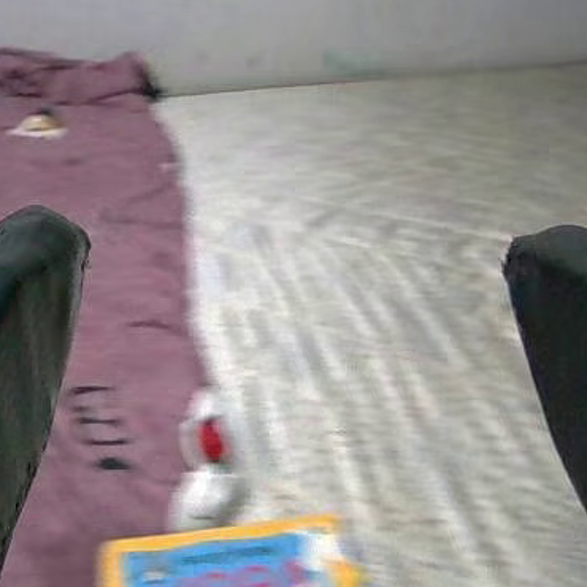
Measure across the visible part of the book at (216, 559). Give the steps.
Actual size ≈ 16.6 cm
Edges: (99, 559), (349, 559)
Size in pixels = 349 - 99 = 250 px
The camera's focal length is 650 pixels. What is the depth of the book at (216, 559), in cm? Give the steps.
Distance = focal length · actual size / size in pixels = 650 · 16.6 / 250 = 43.2 cm
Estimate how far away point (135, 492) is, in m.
0.463
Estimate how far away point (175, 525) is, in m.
0.446
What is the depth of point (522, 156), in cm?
108.9
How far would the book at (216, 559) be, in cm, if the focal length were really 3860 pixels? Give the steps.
Distance = focal length · actual size / size in pixels = 3860 · 16.6 / 250 = 256.3 cm
